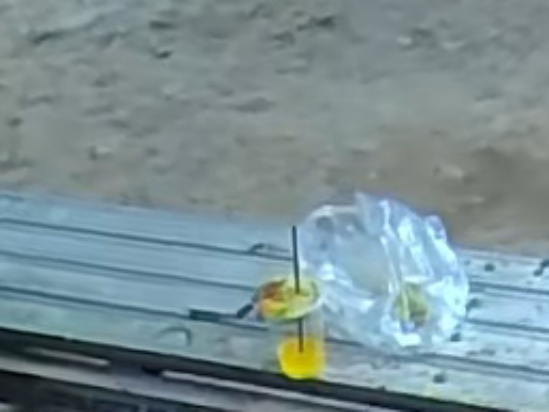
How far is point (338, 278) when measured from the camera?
153.4 centimetres

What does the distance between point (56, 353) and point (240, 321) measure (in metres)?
0.258

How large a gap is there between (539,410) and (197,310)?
1.683 feet

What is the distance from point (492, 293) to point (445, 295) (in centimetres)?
7.8

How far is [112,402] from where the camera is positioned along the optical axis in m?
1.602

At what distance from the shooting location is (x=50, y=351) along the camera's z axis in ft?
5.442

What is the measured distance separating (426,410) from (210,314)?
1.212ft

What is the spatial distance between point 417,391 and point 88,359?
464 millimetres

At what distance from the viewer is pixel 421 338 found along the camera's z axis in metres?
1.491

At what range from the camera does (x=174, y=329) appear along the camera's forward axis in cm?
162.6

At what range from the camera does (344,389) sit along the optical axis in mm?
1468

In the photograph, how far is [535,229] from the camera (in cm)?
281.8

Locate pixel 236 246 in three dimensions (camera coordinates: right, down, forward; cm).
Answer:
(-5.6, 6.0, 175.5)

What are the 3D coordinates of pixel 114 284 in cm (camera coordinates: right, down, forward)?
(-22.8, 11.4, 172.3)

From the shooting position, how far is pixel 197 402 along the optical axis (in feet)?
5.110

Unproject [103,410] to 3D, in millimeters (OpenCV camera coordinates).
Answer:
(-230, 278, 1621)

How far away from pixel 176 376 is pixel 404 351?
12.05 inches

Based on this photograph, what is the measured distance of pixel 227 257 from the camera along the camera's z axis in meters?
1.742
